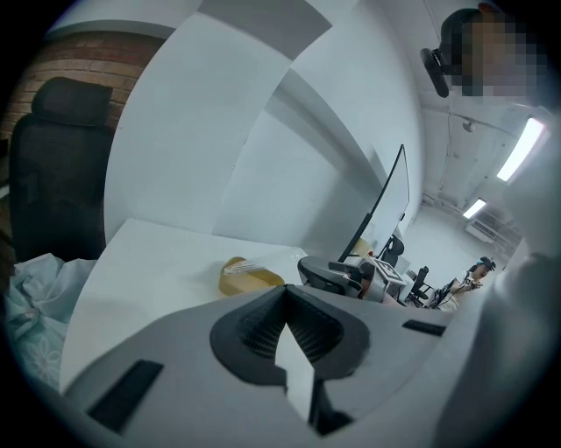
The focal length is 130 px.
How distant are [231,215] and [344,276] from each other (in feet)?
2.019

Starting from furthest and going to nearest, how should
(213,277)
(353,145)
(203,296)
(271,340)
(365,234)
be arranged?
(365,234) → (353,145) → (213,277) → (203,296) → (271,340)

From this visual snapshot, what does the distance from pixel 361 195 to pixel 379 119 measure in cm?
71.3

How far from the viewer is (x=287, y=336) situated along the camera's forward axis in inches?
9.29

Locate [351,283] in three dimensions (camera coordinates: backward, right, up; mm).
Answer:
(-184, 109, -100)

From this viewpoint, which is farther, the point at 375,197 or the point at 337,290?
the point at 375,197

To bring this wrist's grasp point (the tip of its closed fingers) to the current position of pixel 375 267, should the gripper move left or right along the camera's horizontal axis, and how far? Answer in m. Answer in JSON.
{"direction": "right", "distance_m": 0.148}

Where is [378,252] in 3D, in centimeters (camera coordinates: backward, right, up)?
(-137.2, 116.3, -38.2)

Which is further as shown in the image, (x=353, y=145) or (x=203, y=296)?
(x=353, y=145)

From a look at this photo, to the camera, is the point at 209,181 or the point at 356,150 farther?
the point at 356,150

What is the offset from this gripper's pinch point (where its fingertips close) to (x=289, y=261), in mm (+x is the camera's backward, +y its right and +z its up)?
(-463, 26, -126)

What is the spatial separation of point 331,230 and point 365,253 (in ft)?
1.447

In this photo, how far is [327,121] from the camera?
60.9 cm

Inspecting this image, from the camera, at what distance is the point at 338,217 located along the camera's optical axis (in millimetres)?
1151

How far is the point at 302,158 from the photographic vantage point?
28.33 inches

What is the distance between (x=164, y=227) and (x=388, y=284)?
58.2 centimetres

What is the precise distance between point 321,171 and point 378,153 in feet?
1.625

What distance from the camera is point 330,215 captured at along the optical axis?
3.555ft

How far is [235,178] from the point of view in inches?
23.37

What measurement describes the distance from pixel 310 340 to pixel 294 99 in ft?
2.790

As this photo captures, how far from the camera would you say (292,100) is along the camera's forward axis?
20.97 inches

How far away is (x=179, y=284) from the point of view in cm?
22.5

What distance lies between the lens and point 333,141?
2.498 ft

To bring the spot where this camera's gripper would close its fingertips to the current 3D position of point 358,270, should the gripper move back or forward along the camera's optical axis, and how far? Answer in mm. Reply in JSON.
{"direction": "forward", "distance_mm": 90}

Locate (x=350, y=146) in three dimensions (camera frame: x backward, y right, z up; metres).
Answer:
(-0.744, 0.447, 0.490)

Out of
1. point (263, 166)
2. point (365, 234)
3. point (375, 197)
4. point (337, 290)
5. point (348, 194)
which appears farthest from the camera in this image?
point (375, 197)

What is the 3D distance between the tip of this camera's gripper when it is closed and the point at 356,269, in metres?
0.153
